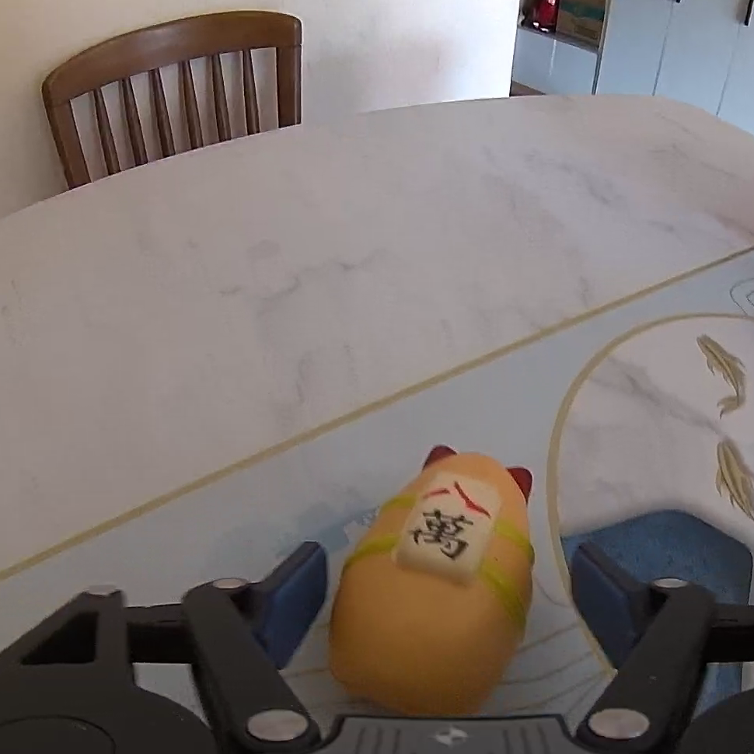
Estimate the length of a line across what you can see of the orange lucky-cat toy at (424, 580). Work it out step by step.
Physical size ≈ 4.5 cm
Endpoints: (345, 562), (530, 605)
Size in the image = √((530 - 345)² + (605 - 562)²) = 190 px
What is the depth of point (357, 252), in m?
0.298
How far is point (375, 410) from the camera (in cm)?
22.4
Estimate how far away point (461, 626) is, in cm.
12.0
